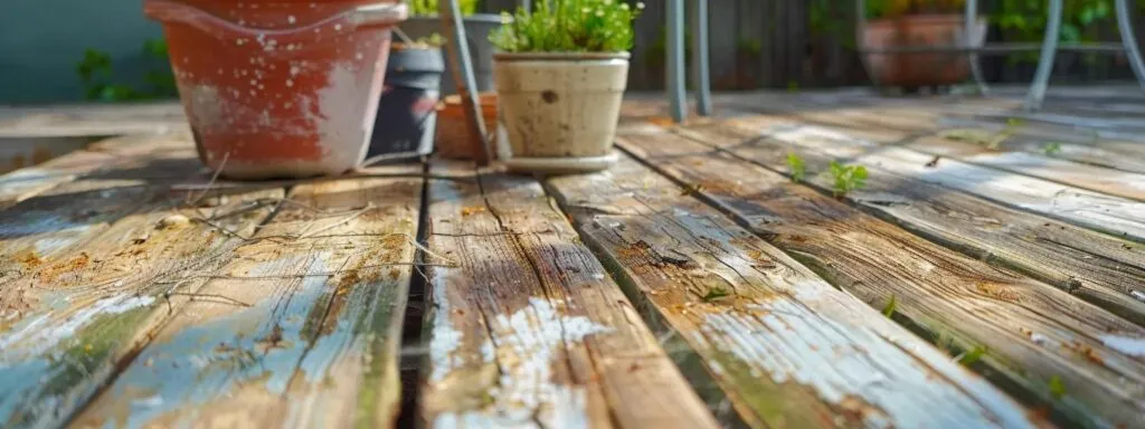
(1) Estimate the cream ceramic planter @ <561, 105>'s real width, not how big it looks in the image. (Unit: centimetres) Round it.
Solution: 15 cm
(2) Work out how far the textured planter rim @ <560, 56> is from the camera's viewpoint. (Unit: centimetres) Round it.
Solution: 185 cm
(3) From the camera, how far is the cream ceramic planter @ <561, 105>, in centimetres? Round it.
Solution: 187 cm
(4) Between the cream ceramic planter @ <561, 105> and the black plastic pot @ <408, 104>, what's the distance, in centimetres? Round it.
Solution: 35 cm
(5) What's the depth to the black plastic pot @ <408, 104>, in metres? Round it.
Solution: 2.14 m
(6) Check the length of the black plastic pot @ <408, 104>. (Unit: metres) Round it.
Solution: 0.16 m
